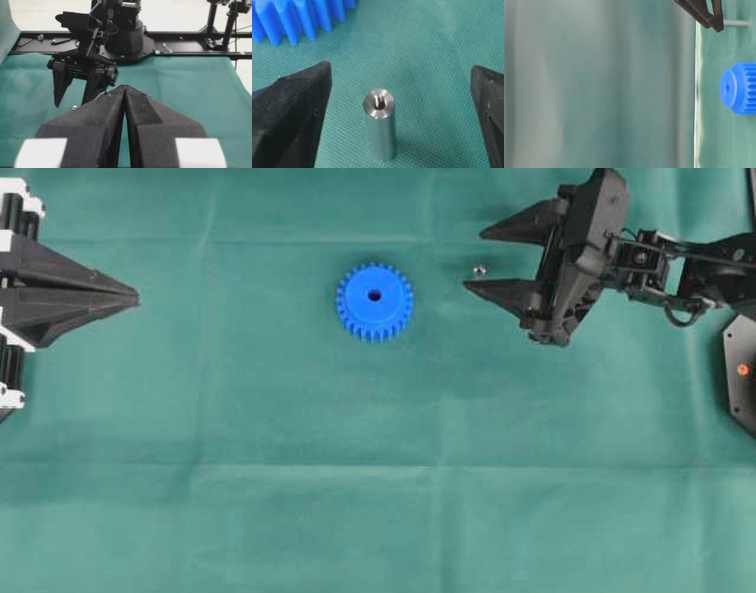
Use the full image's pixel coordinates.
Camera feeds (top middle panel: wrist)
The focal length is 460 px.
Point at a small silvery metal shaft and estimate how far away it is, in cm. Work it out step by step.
Position in the image: (380, 124)
Opposite edges: (367, 124), (395, 124)
Size in the image = 395 − 367 = 28 px
Physical size ≈ 1.1 cm
Depth = focal length × physical size / size in the image = 460 × 1.1 / 28 = 18.1 cm
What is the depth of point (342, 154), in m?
0.207
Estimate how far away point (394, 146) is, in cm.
19.5
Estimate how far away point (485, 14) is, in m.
0.245
